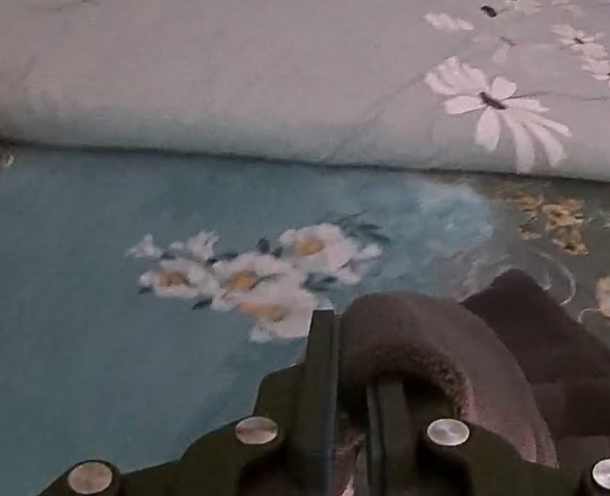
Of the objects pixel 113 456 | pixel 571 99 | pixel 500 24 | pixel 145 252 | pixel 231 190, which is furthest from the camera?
pixel 500 24

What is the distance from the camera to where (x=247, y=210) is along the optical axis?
1.793 feet

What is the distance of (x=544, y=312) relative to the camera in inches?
17.97

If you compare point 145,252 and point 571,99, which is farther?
point 571,99

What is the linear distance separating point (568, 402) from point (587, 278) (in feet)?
0.65

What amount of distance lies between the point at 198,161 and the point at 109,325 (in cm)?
24.0

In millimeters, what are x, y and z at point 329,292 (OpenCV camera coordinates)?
(22, 40, 478)

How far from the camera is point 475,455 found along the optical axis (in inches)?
3.05

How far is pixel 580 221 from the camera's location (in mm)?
592

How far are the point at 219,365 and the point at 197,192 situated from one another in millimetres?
214

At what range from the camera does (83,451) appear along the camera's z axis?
0.34 metres

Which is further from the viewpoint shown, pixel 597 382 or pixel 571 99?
pixel 571 99

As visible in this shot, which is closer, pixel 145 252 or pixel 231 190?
pixel 145 252

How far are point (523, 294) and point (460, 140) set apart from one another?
0.726ft

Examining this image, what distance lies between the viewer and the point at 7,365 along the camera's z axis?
1.232ft

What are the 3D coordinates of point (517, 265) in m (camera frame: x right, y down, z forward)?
(0.219, 0.022, 0.525)

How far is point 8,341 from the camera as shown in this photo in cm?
39.1

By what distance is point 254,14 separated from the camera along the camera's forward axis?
791 mm

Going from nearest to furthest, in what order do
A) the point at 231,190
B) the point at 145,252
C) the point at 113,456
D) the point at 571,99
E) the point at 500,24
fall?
the point at 113,456
the point at 145,252
the point at 231,190
the point at 571,99
the point at 500,24

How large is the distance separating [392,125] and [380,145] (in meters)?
0.03

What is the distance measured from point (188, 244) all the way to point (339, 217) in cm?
15.8

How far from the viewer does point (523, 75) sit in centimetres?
76.6

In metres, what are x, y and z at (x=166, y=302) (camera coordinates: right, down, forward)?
(-0.119, 0.049, 0.451)
